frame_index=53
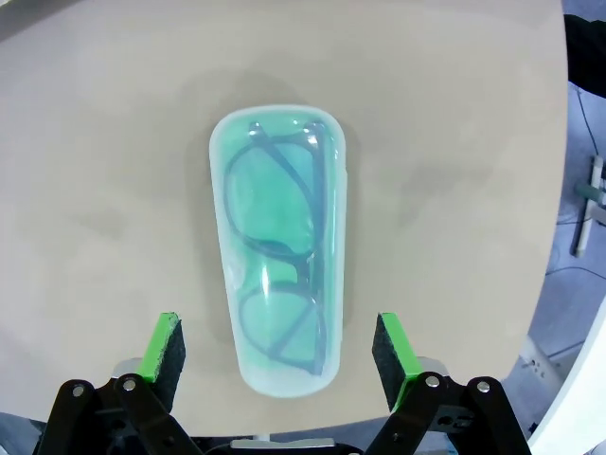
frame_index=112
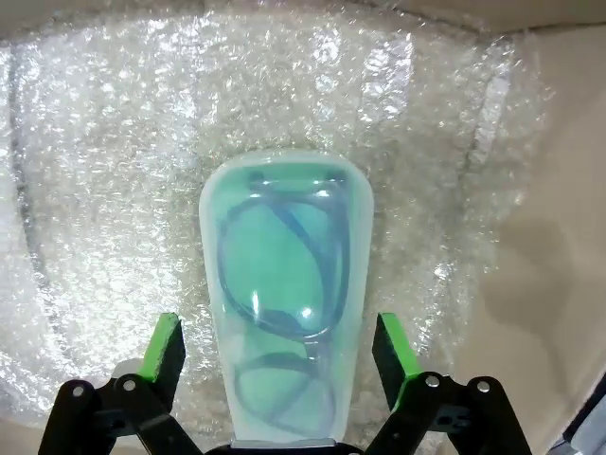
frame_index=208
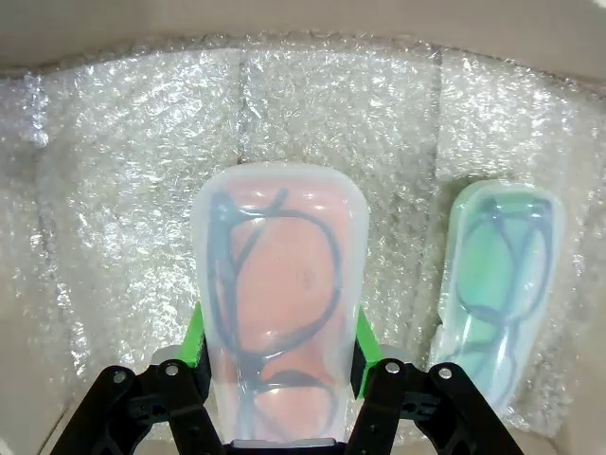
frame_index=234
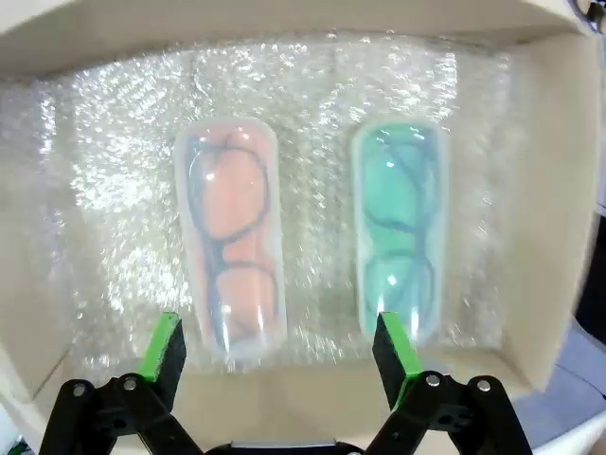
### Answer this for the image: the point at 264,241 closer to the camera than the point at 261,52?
no

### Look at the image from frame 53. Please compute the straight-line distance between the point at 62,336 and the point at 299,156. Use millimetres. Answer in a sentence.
I get 215 millimeters.

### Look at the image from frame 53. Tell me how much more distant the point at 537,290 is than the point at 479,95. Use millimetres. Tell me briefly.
Around 63 millimeters, I think.

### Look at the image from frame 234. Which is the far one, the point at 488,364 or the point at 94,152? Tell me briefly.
The point at 488,364, by depth.

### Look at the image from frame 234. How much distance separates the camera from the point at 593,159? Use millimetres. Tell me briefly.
146 millimeters from the camera.

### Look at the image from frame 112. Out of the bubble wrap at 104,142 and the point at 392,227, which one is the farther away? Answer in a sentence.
The point at 392,227 is the farther one.

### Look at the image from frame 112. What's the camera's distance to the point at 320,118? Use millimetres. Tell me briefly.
Roughly 129 millimeters from the viewpoint.

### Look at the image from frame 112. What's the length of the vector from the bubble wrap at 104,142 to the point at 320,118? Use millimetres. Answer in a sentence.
It's about 89 millimeters.

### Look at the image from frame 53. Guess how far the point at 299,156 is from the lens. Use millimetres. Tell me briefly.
Approximately 151 millimeters.

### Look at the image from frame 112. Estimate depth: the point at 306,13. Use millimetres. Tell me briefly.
Somewhere near 111 millimeters.

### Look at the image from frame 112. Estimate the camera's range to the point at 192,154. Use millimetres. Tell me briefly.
About 129 millimeters.

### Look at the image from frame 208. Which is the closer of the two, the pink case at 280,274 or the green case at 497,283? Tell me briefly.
Going with the pink case.

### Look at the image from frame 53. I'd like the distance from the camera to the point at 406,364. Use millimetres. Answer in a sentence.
That's 101 millimeters.

